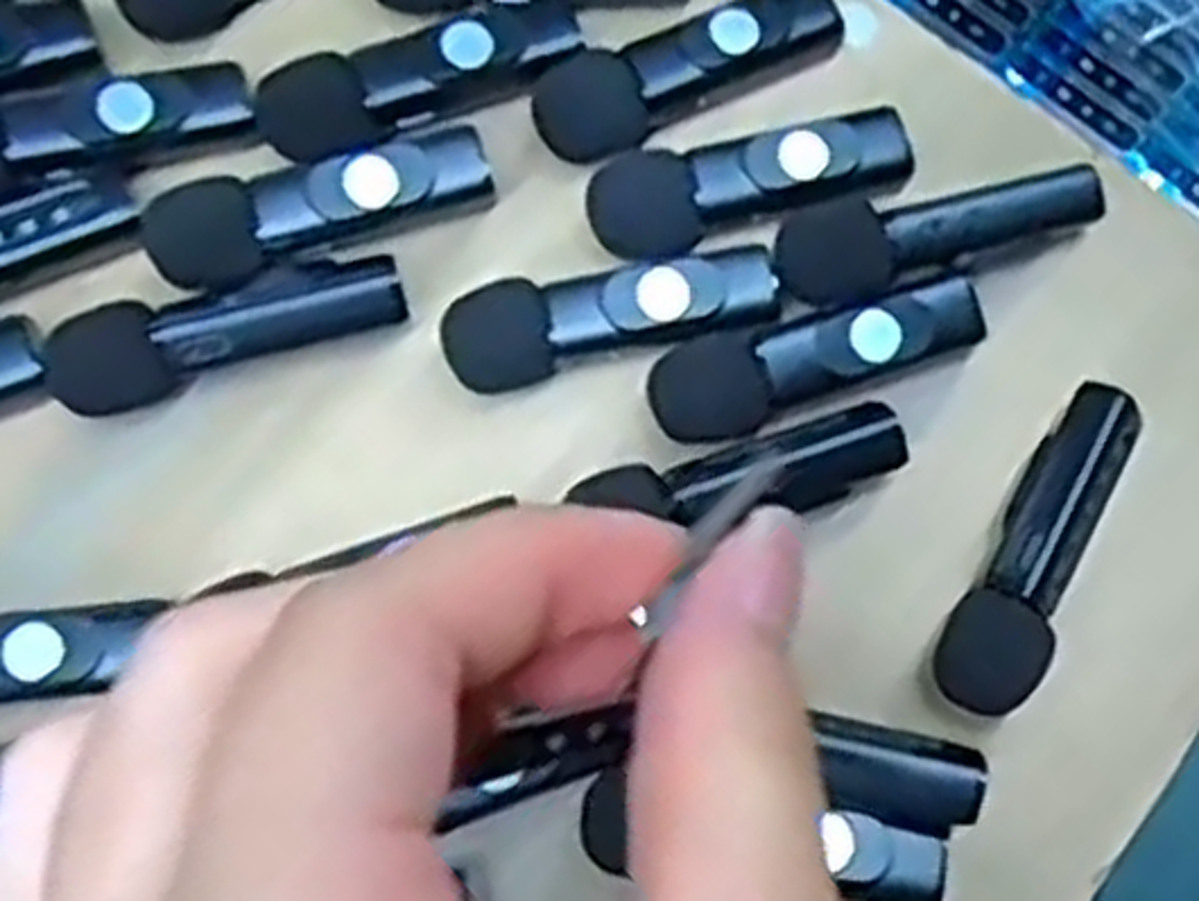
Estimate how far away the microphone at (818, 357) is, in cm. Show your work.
Edges: (649, 406), (984, 320)
Real span parallel to the image plane ≈ 6.7 cm
Span in the image = √((984 - 649)² + (406 - 320)²) = 346 px
Focal length ≈ 1560 px
Distance from the camera = focal length · real span / span in the image = 1560 · 6.7 / 346 = 30.2 cm
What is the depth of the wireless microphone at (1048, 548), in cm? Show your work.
Edges: (1112, 385), (968, 712)
Real span parallel to the image plane ≈ 6.7 cm
Span in the image = √((1112 - 968)² + (712 - 385)²) = 357 px
Distance from the camera = focal length · real span / span in the image = 1560 · 6.7 / 357 = 29.3 cm
